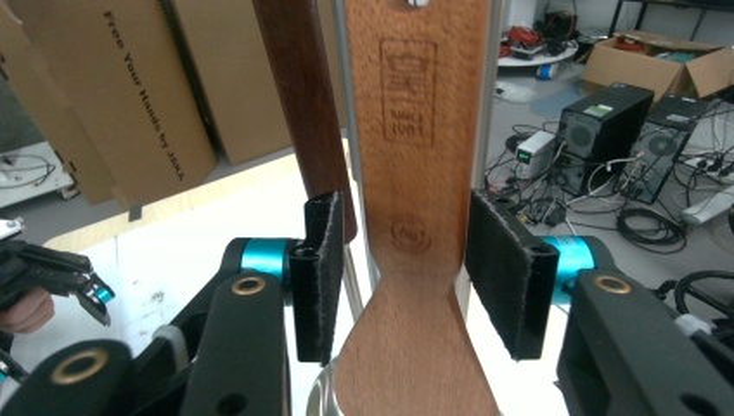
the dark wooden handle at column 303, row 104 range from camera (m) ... 0.116
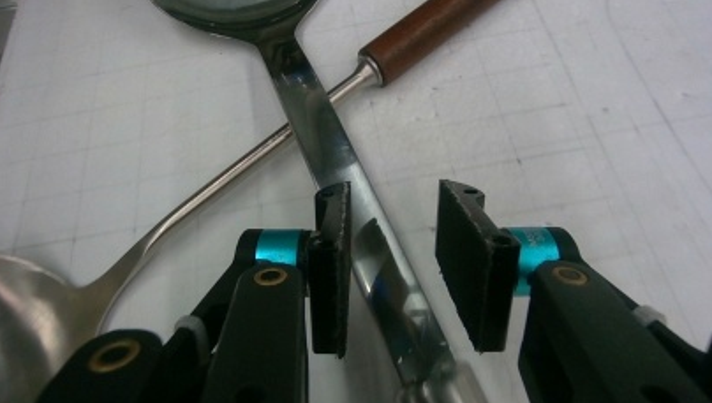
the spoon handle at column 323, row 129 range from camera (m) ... 0.124
